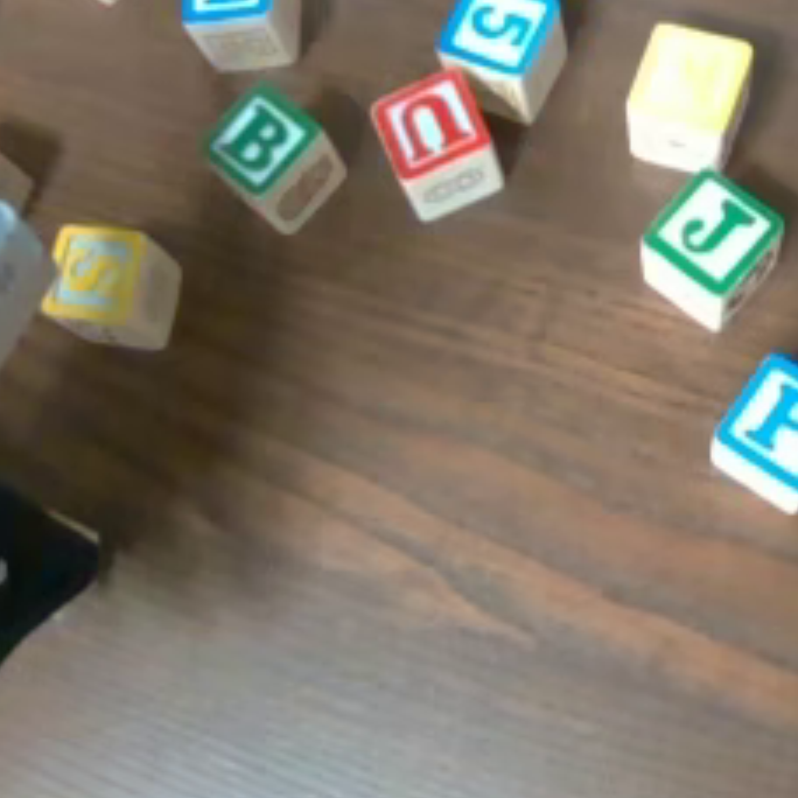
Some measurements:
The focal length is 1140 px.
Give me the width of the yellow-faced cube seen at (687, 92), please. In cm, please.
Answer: 3.3
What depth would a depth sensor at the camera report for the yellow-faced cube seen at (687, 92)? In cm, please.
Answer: 33.3
